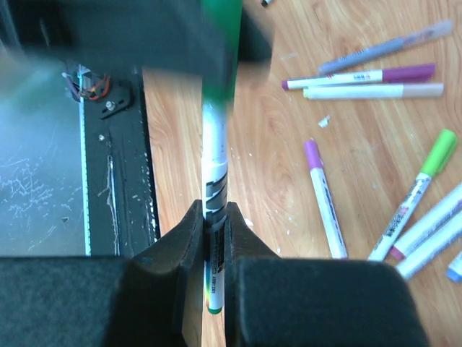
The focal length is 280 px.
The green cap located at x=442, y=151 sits 23.5 centimeters from the camera.
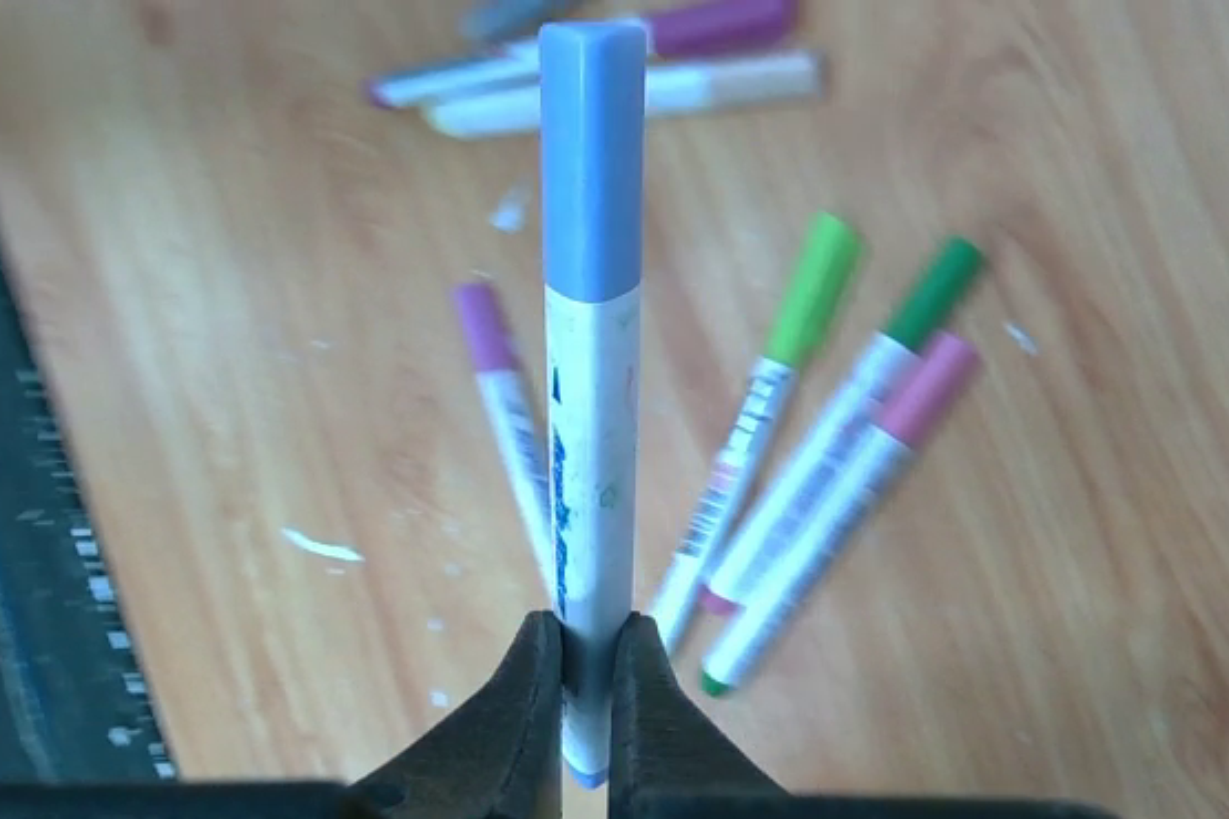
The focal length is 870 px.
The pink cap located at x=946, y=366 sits 22.7 centimeters from the camera.
